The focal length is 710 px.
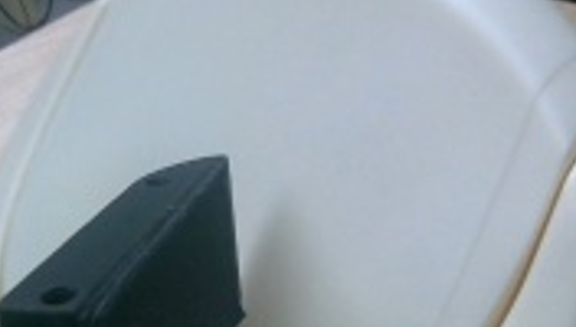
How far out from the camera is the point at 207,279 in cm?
8.7

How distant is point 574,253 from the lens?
0.324ft

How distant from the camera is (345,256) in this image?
4.30 inches

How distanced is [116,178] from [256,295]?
0.102 feet

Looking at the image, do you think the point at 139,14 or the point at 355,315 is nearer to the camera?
the point at 355,315

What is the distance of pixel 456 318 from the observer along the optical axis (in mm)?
101

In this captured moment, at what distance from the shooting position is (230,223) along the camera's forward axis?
9.3 centimetres

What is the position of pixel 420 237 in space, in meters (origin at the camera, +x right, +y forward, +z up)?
(0.020, 0.105, -0.011)

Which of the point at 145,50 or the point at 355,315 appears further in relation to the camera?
the point at 145,50

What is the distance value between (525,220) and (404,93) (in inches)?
1.07

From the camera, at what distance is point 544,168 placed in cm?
10.0

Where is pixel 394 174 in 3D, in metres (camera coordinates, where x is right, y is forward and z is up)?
(0.016, 0.108, -0.002)

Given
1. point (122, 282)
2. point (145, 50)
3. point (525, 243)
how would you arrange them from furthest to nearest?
point (145, 50)
point (525, 243)
point (122, 282)

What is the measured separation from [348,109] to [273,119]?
0.042 ft

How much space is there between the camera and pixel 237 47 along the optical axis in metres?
0.122

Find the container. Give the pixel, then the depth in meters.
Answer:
(368, 204), 0.109 meters

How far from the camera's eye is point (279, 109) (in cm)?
11.8
